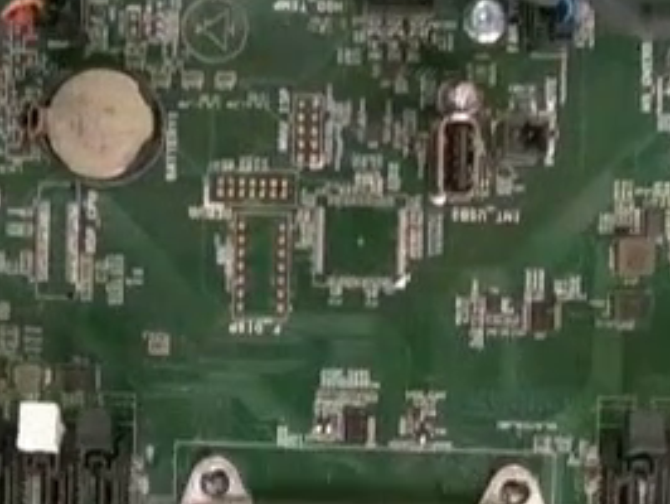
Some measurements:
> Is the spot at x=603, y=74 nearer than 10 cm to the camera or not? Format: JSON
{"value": false}
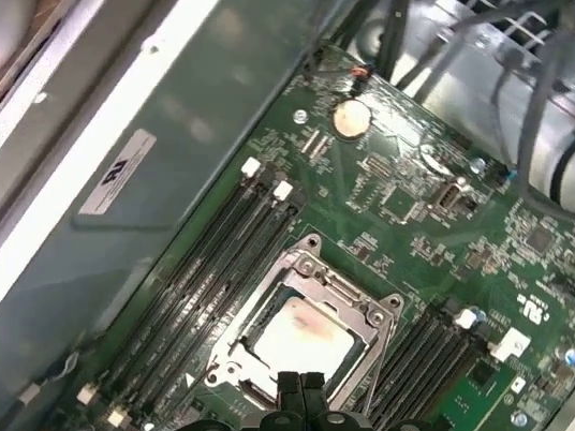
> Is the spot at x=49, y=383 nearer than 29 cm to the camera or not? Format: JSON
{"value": true}
